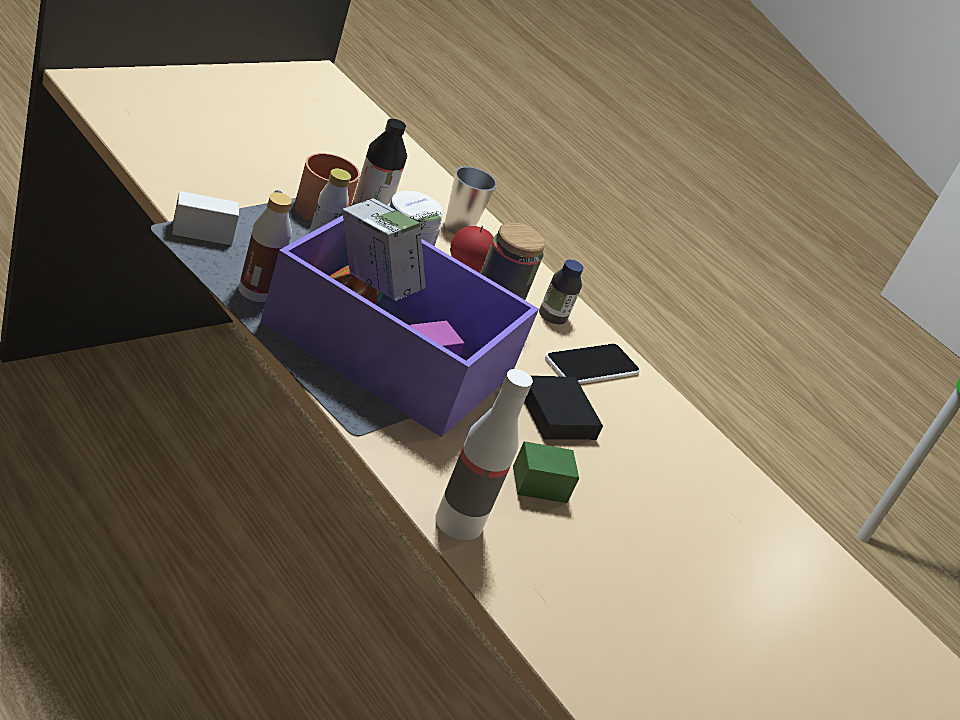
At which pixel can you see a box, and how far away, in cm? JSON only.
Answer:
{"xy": [545, 472], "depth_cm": 162.5}

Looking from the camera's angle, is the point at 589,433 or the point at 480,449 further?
the point at 589,433

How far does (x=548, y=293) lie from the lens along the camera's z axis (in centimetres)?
197.3

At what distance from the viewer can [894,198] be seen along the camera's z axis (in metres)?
4.459

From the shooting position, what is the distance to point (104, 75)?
7.084 ft

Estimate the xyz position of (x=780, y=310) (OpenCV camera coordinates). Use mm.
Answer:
(829, -137, 3575)

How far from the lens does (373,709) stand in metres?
2.095

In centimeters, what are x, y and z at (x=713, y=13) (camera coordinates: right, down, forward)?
(97.9, -145.3, 543.3)

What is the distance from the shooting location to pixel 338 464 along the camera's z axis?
8.291 ft

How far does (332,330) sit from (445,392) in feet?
0.582

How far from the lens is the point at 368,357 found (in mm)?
1691

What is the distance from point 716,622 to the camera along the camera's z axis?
157.4 cm

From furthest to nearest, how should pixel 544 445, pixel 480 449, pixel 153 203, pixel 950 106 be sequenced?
pixel 950 106 > pixel 153 203 > pixel 544 445 > pixel 480 449

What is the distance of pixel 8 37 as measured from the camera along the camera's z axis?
3440mm

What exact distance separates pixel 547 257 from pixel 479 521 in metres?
1.935

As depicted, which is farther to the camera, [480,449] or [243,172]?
[243,172]

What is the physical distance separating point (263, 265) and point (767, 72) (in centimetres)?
373.4

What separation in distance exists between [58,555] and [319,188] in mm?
760
